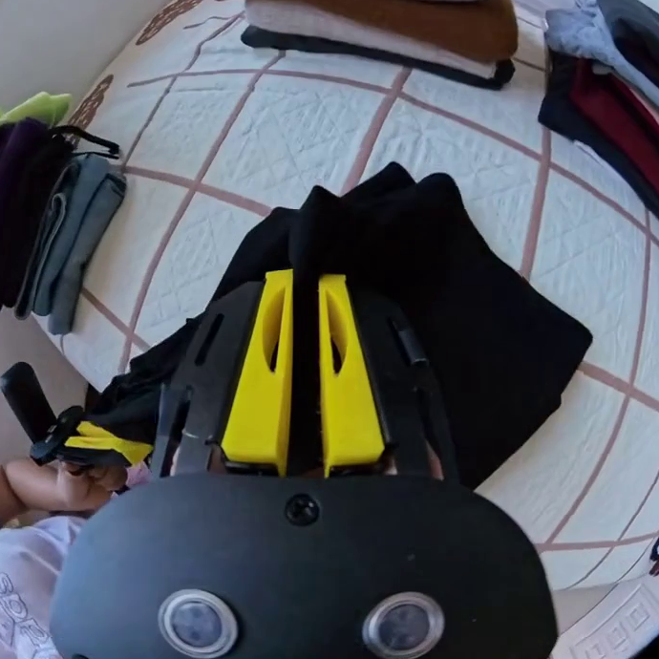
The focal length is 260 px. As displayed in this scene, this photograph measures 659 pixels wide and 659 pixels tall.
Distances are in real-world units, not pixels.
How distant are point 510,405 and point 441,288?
11.3 cm

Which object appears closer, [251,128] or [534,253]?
[534,253]

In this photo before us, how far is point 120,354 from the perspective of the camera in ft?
0.87

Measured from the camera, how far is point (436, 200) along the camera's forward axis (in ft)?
0.64

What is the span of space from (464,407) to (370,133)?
0.892 feet

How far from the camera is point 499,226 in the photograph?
208mm

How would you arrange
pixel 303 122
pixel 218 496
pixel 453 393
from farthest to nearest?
1. pixel 303 122
2. pixel 453 393
3. pixel 218 496

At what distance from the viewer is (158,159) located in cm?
27.5

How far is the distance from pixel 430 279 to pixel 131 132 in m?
0.51

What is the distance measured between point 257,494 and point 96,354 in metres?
0.38

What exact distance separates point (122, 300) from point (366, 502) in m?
0.35

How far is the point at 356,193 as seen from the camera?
21.5 centimetres

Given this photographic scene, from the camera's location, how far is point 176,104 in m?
0.28

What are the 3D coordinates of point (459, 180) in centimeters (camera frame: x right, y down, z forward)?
(12.7, -13.9, 21.4)

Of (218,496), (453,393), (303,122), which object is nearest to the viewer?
(218,496)

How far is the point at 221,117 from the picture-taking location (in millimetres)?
259

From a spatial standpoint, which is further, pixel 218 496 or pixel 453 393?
pixel 453 393

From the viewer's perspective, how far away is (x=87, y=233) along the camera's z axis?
25.7cm

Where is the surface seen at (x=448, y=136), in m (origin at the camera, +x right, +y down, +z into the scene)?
(0.127, -0.194, 0.215)

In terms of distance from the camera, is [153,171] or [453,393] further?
[153,171]

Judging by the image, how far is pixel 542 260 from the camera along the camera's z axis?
200mm

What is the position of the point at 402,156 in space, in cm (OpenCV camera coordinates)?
(7.5, -16.7, 22.2)

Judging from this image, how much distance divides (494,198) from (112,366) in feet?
1.56
